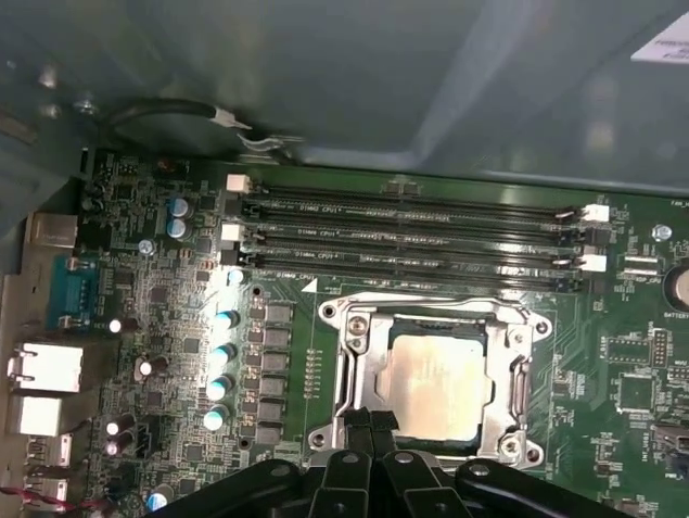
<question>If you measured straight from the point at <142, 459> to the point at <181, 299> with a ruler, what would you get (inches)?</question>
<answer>Around 3 inches.</answer>
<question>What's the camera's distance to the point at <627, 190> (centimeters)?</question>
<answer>The depth is 20 centimeters.</answer>
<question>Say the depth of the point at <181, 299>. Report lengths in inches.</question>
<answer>Roughly 8 inches from the viewpoint.</answer>
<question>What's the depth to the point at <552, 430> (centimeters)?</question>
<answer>Its depth is about 19 centimeters.</answer>
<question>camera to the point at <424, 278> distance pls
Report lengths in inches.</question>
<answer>Its depth is about 8 inches.</answer>
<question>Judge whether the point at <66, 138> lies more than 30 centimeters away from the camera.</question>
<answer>no</answer>
